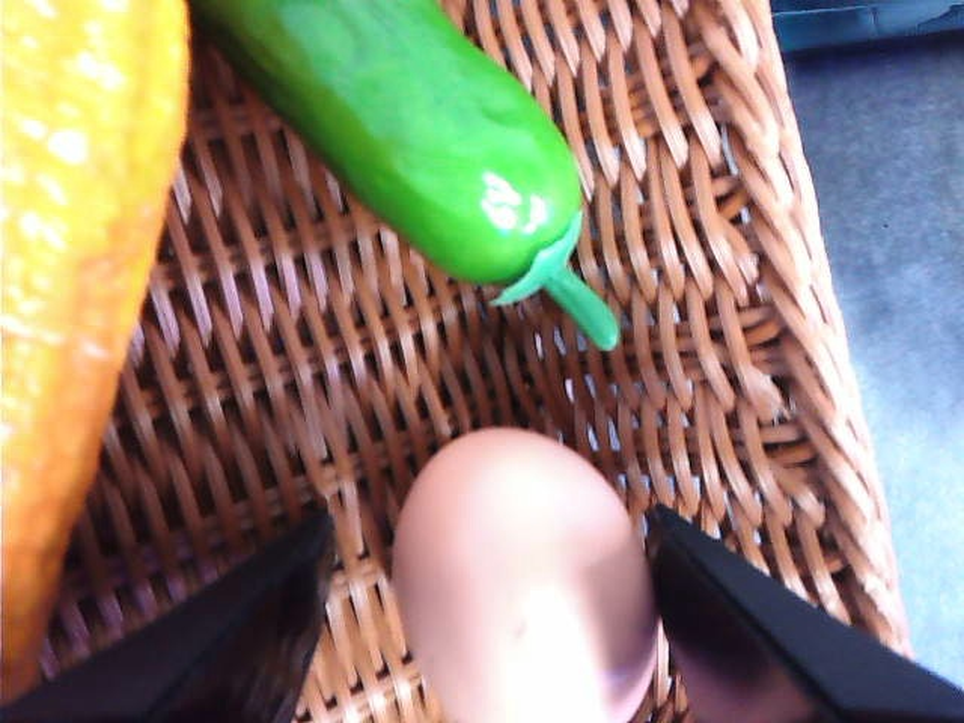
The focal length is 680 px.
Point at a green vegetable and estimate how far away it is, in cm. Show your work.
Location: (405, 136)
Opposite edges: (371, 207), (507, 70)
Apparent size = √((507 - 371)² + (207 - 70)²) = 193 px
Physical size ≈ 3.1 cm
Distance = focal length × physical size / apparent size = 680 × 3.1 / 193 = 10.9 cm
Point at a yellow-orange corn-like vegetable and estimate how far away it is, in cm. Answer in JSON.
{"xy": [59, 302], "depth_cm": 7.8}
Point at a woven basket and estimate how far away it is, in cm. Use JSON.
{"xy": [723, 302], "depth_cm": 11.9}
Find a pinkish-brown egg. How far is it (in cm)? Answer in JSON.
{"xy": [520, 580], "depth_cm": 10.1}
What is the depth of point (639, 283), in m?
0.125
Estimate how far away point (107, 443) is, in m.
0.117
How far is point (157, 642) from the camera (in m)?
0.080
